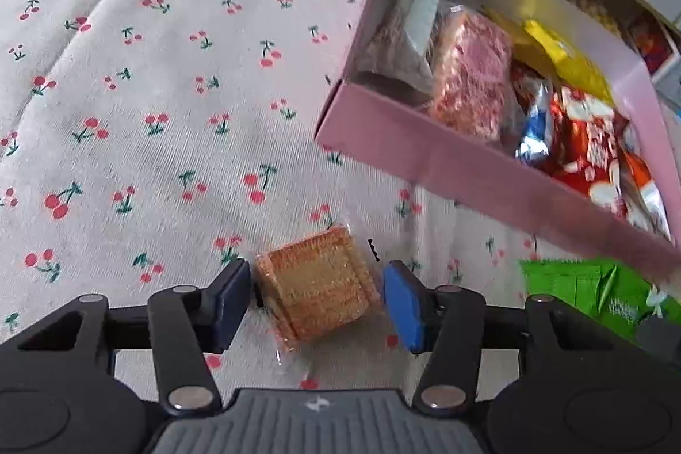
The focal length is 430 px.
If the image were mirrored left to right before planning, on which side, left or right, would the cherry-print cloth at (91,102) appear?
right
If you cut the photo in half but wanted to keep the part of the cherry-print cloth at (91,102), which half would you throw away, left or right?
right
